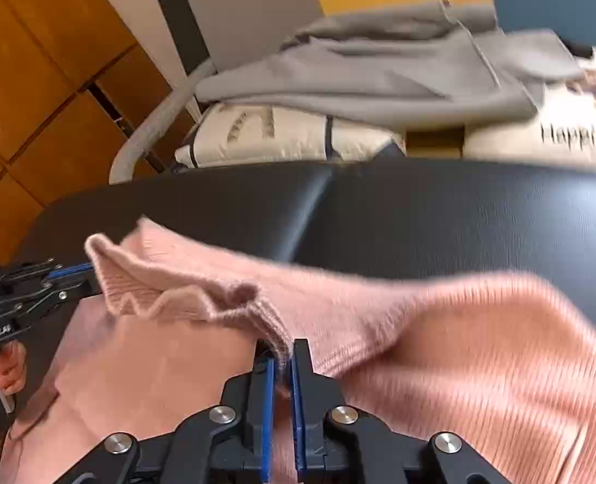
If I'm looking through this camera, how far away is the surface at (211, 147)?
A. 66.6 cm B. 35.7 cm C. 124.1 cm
A
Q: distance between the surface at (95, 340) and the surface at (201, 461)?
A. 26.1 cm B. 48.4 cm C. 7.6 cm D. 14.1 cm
A
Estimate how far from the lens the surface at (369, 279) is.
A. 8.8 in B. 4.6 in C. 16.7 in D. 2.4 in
A
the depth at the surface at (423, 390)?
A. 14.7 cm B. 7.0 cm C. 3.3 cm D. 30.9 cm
A
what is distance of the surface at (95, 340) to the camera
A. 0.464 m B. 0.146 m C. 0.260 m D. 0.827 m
C
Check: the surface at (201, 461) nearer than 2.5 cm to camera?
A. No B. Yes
A
